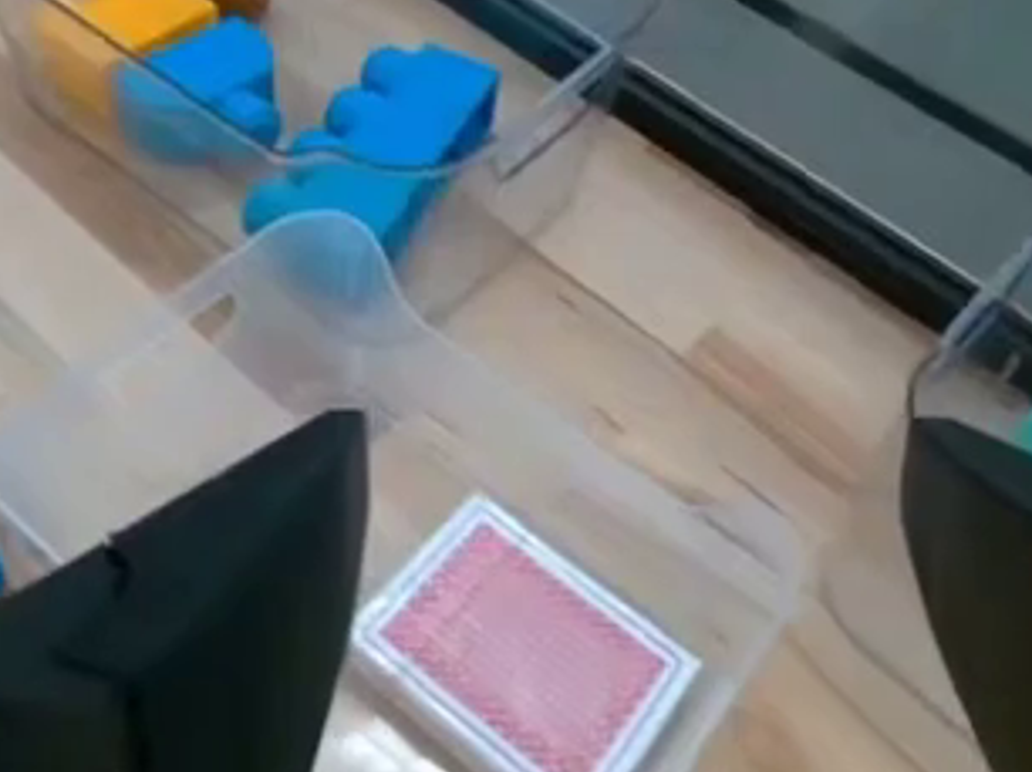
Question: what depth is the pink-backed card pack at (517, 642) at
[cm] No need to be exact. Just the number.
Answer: 36

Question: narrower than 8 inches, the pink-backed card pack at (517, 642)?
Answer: Yep.

